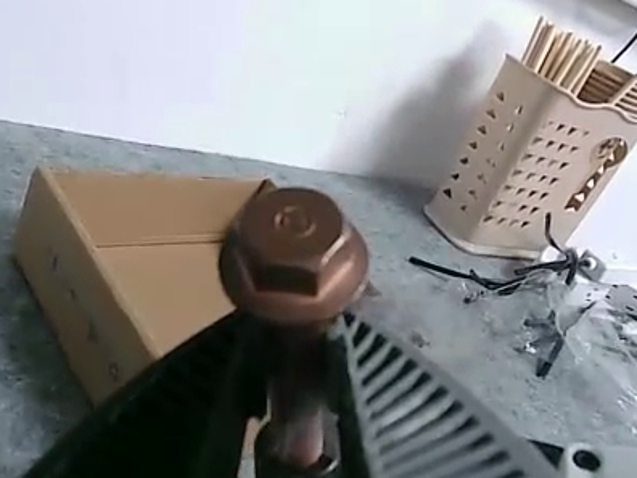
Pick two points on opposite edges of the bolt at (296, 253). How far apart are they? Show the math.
True size ~ 2.2 cm
Endpoints: (272, 323), (319, 192)
Size in the image = sqrt((319 - 272)**2 + (323 - 192)**2) = 139 px
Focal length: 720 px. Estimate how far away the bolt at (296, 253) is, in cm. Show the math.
Depth = focal length * true size / size in the image = 720 * 2.2 / 139 = 11.4 cm
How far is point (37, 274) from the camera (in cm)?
33.6
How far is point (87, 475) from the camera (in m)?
0.089
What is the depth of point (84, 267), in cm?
30.2
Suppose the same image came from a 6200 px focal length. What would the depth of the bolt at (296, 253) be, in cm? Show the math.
Depth = focal length * true size / size in the image = 6200 * 2.2 / 139 = 98.1 cm
